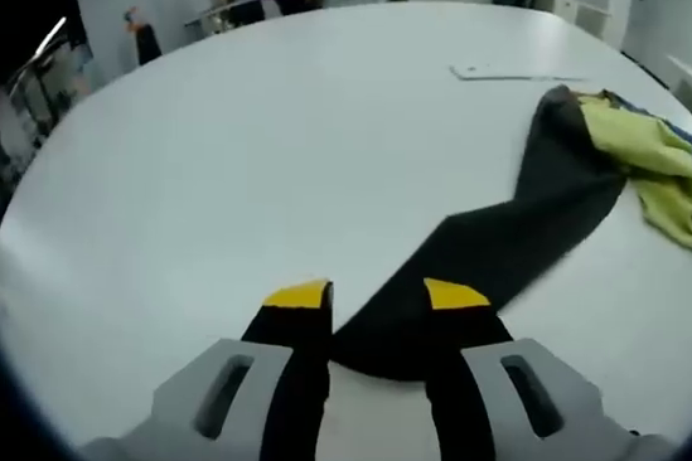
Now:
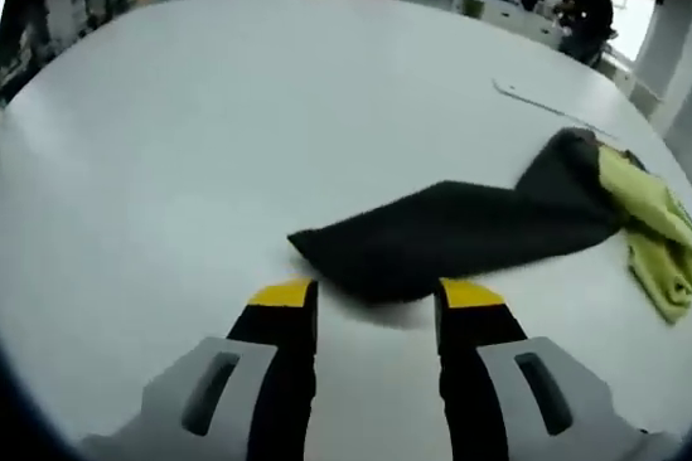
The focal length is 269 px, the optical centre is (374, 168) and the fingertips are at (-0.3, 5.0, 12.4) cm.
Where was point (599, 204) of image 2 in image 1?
[598, 168]
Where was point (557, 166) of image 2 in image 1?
[548, 144]
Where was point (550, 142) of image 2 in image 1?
[535, 122]
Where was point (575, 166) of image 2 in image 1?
[563, 135]
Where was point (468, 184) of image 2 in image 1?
[470, 213]
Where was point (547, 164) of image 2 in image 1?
[538, 146]
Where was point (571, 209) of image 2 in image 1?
[577, 187]
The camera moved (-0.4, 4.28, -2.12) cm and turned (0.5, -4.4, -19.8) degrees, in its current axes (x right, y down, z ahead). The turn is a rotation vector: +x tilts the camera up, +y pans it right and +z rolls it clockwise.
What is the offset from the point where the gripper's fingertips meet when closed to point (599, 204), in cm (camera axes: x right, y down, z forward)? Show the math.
Same point in image 1: (598, 168)
Lens distortion: too large to triangulate
Depth ~ 20.7 cm
Right of the camera ~ 23.7 cm
Down from the camera ~ 3.8 cm
From the fingertips = (right, down, depth) - fingertips = (23.7, 3.8, 20.7) - (-0.3, 5.0, 12.4) = (24.0, -1.2, 8.3) cm
Is that point where the fingertips would close? no
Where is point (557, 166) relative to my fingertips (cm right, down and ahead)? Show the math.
Same point in image 1: (548, 144)
Lens distortion: too large to triangulate
Depth ~ 23.9 cm
Right of the camera ~ 19.6 cm
Down from the camera ~ -0.2 cm
From the fingertips = (right, down, depth) - fingertips = (19.6, -0.2, 23.9) - (-0.3, 5.0, 12.4) = (19.9, -5.2, 11.5) cm
Is that point where the fingertips would close? no
